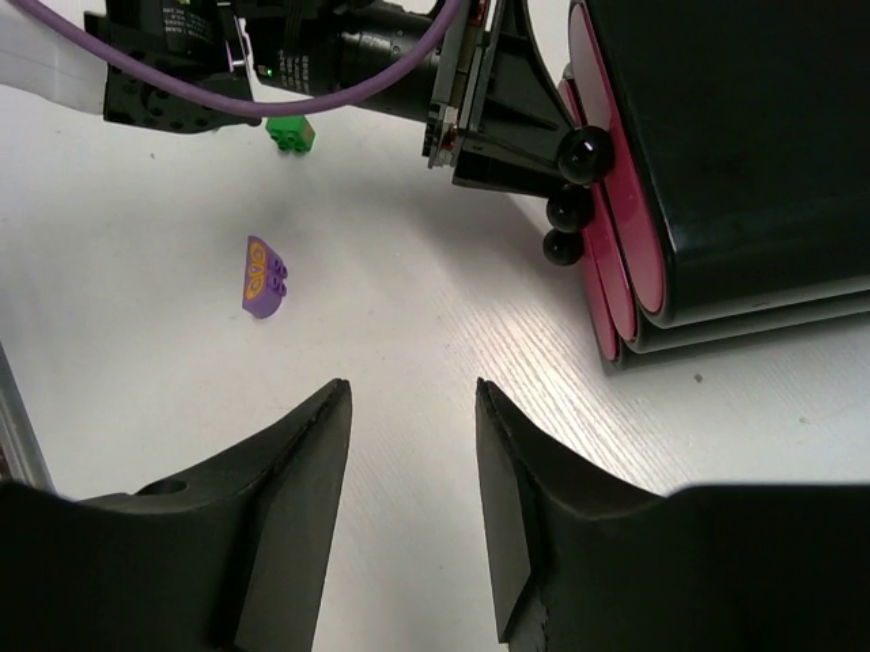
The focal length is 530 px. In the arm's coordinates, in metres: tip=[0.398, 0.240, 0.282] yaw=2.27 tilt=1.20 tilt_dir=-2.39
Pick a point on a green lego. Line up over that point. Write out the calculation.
Green lego: pixel (291, 132)
Where the gripper would land: (473, 461)
Offset right in the picture: about -0.153 m
Offset up in the picture: about 0.279 m
Picture right, in the arm's axes = (cos(yaw), sin(yaw)) = (cos(2.27), sin(2.27)) = (-0.644, 0.765)
Picture up, in the arm's axes = (-sin(yaw), cos(yaw)) = (-0.765, -0.644)
Move = offset right * picture right + offset up * picture up = -0.153 * (-0.644, 0.765) + 0.279 * (-0.765, -0.644) = (-0.115, -0.297) m
Target = tip + move = (0.398, 0.240) + (-0.115, -0.297) = (0.283, -0.057) m
Length of the move = sqrt((-0.115)^2 + (-0.297)^2) = 0.318 m
Already lined up (within 0.02 m)? 0.318 >= 0.02, so no
